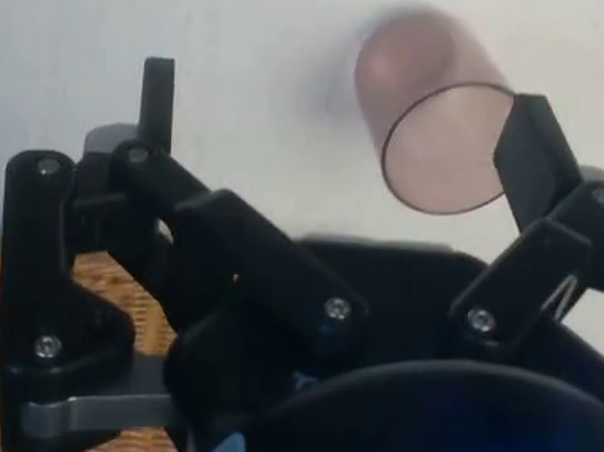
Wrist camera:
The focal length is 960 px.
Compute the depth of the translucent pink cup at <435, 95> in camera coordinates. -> 42.2 centimetres
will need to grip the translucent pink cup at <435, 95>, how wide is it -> 6.3 centimetres
